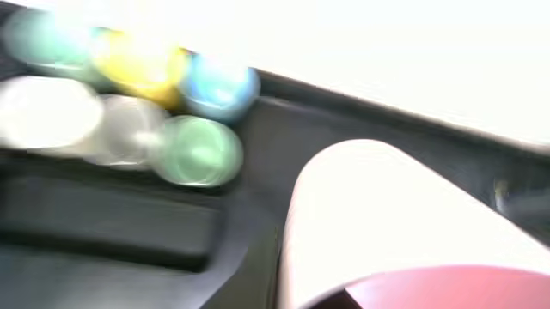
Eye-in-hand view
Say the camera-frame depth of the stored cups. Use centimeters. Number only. 32.1
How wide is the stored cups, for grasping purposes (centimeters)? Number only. 8.0
